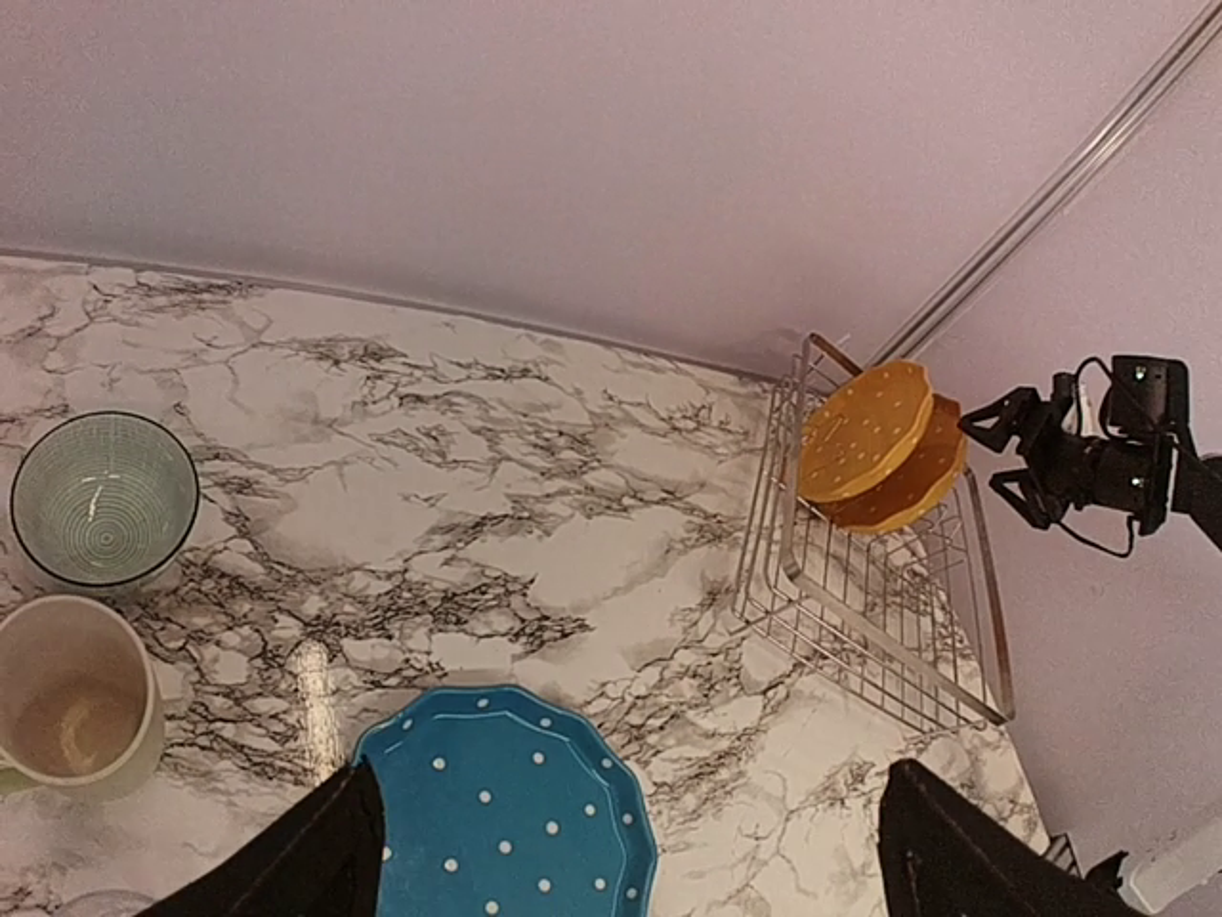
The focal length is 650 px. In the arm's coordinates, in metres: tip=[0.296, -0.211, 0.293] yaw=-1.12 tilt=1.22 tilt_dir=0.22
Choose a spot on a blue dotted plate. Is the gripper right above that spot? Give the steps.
Blue dotted plate: at (516, 812)
Where the gripper would land: (351, 880)
Gap right in the picture ≈ 0.089 m
Gap up in the picture ≈ 0.056 m
Picture right, in the arm's axes = (cos(yaw), sin(yaw)) = (cos(-1.12), sin(-1.12)) = (0.436, -0.900)
Picture up, in the arm's axes = (-sin(yaw), cos(yaw)) = (0.900, 0.436)
Move = gap right × picture right + gap up × picture up = 0.089 × (0.436, -0.900) + 0.056 × (0.900, 0.436) = (0.089, -0.056) m
Target = tip + move = (0.296, -0.211) + (0.089, -0.056) = (0.385, -0.267) m
Distance to move = √(0.089² + (-0.056)²) = 0.105 m
Lined up (within 0.02 m)? 0.105 ≥ 0.02, so no
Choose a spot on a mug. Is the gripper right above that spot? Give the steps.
Mug: at (86, 682)
Where the gripper would land: (351, 880)
Gap right in the picture ≈ -0.167 m
Gap up in the picture ≈ 0.061 m
Picture right, in the arm's axes = (cos(yaw), sin(yaw)) = (cos(-1.12), sin(-1.12)) = (0.436, -0.900)
Picture up, in the arm's axes = (-sin(yaw), cos(yaw)) = (0.900, 0.436)
Move = gap right × picture right + gap up × picture up = -0.167 × (0.436, -0.900) + 0.061 × (0.900, 0.436) = (-0.018, 0.177) m
Target = tip + move = (0.296, -0.211) + (-0.018, 0.177) = (0.278, -0.034) m
Distance to move = √((-0.018)² + 0.177²) = 0.178 m
Lined up (within 0.02 m)? 0.178 ≥ 0.02, so no
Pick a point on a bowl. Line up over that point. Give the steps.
Bowl: at (104, 505)
Where the gripper would land: (351, 880)
Gap right in the picture ≈ -0.203 m
Gap up in the picture ≈ 0.167 m
Picture right, in the arm's axes = (cos(yaw), sin(yaw)) = (cos(-1.12), sin(-1.12)) = (0.436, -0.900)
Picture up, in the arm's axes = (-sin(yaw), cos(yaw)) = (0.900, 0.436)
Move = gap right × picture right + gap up × picture up = -0.203 × (0.436, -0.900) + 0.167 × (0.900, 0.436) = (0.062, 0.256) m
Target = tip + move = (0.296, -0.211) + (0.062, 0.256) = (0.358, 0.045) m
Distance to move = √(0.062² + 0.256²) = 0.263 m
Lined up before the move (within 0.02 m)? 0.263 ≥ 0.02, so no
